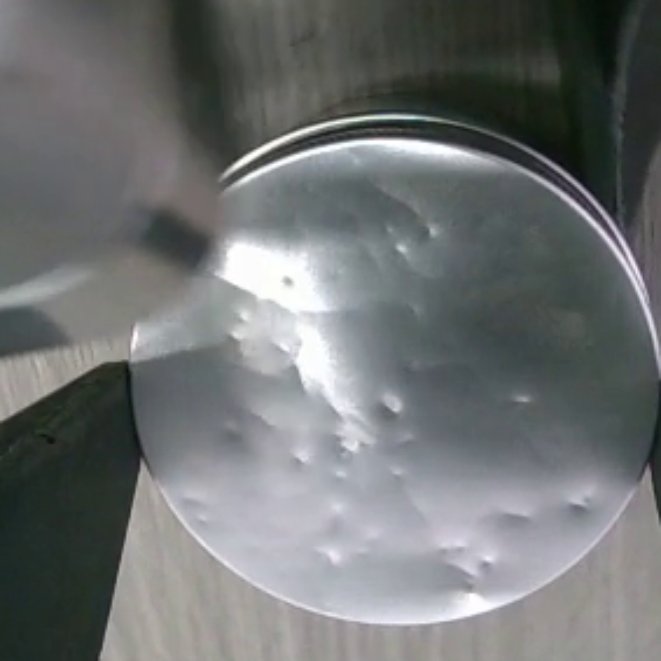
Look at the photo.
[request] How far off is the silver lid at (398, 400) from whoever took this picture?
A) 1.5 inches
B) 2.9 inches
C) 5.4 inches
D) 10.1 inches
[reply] C
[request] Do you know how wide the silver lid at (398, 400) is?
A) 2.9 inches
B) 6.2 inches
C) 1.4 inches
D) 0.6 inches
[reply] A
